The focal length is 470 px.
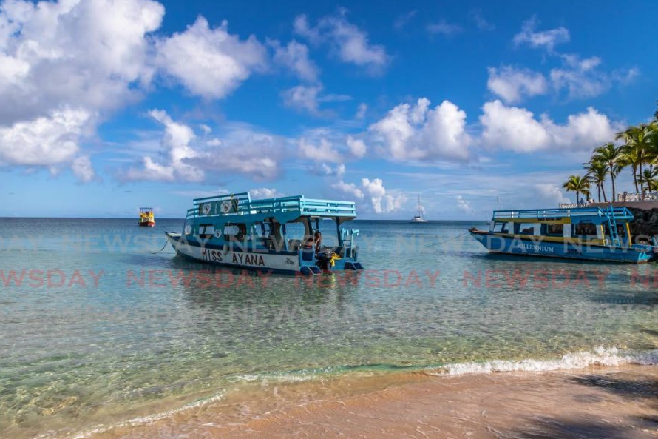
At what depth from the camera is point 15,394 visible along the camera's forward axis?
7.51 metres

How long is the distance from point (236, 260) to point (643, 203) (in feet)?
133

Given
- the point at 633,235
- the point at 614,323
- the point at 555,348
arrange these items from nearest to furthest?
the point at 555,348, the point at 614,323, the point at 633,235

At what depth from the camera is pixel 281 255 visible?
2237 centimetres

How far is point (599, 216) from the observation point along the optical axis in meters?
28.7

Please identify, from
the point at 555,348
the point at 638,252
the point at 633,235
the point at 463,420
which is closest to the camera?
the point at 463,420

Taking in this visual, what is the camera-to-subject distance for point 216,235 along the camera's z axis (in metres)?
26.5

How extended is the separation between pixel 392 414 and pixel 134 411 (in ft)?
12.1

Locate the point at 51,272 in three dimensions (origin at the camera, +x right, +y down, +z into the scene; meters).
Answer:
(-14.39, 2.72, 24.52)

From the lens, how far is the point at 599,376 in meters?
8.14

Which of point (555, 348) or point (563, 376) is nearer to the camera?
point (563, 376)

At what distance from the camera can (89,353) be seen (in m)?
9.78

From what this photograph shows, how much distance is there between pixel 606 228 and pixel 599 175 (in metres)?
33.3

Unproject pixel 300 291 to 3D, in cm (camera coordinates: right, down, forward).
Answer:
(-110, 278, 1820)

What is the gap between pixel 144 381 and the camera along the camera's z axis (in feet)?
26.6

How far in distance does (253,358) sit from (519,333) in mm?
6457

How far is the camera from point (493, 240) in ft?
114

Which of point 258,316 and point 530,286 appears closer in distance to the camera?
point 258,316

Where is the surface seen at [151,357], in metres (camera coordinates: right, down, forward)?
(-3.56, 2.77, 9.47)

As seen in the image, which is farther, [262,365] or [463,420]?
[262,365]

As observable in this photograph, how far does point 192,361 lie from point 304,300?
7.26 m

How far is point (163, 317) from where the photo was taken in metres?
13.3

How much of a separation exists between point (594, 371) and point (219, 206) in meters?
20.8
